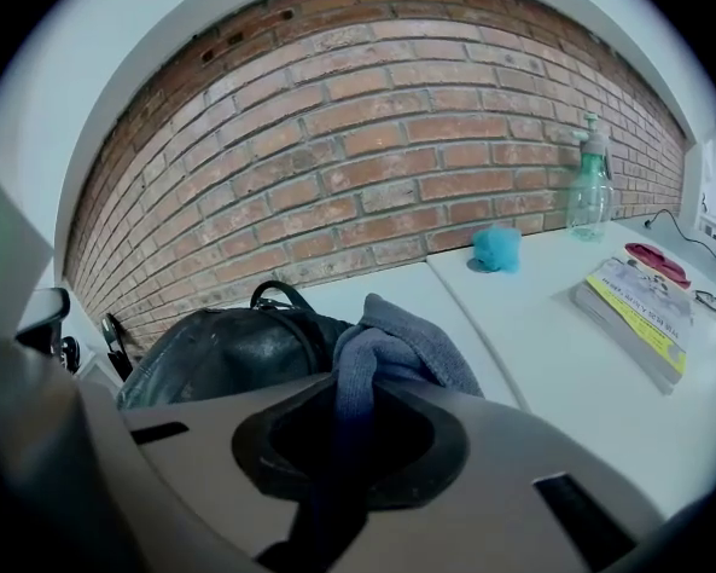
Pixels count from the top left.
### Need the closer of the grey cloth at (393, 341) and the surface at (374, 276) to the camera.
The grey cloth at (393, 341)

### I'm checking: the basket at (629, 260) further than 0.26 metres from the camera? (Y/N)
No basket visible

